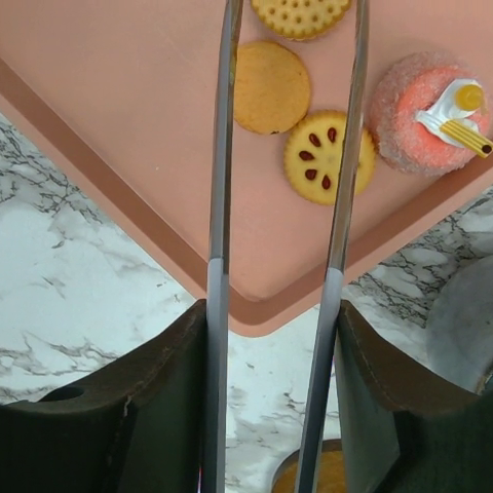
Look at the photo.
1. Wedging a spacer between the orange cookie at x=271, y=77 and the pink cake at x=417, y=79, should it be placed just left or right of the orange cookie at x=271, y=77 in the image? Answer in JSON.
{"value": "right"}
2. Which of the yellow cookie at x=314, y=144 or the pink cake at x=417, y=79 would come nearer the other if slid leftward in the camera's view? Answer in JSON.
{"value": "the pink cake"}
